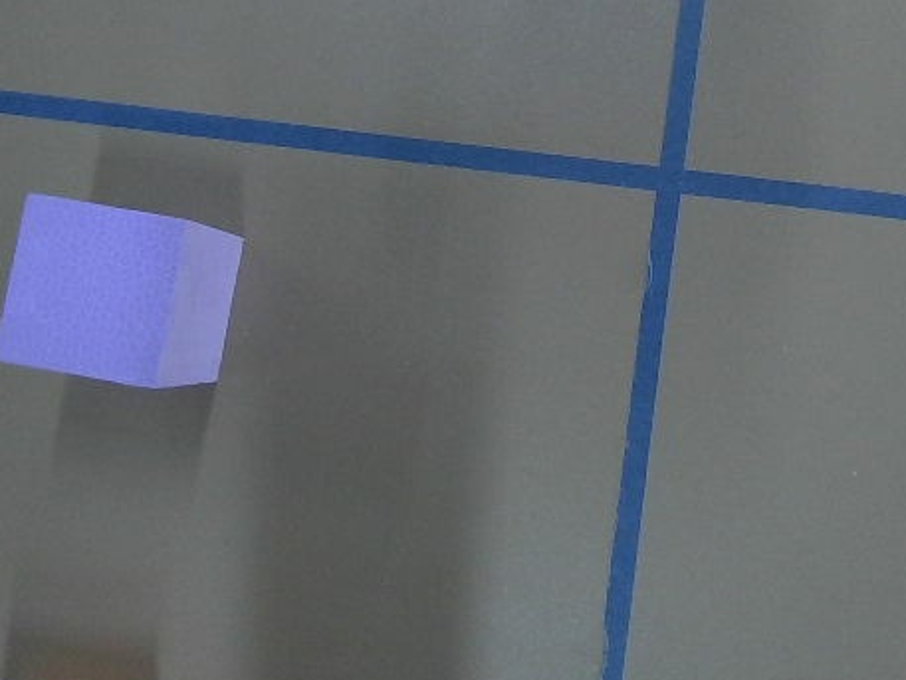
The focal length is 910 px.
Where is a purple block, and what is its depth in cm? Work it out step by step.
Location: (115, 290)
Edges: (9, 275), (229, 316)
Size in the image = √((229 - 9)² + (316 - 275)²) = 224 px
Actual size ≈ 8.2 cm
Distance from the camera = focal length · actual size / size in the image = 910 · 8.2 / 224 = 33.3 cm
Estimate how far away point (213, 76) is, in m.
0.39
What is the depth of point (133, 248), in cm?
32.3
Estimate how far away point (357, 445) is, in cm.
37.5
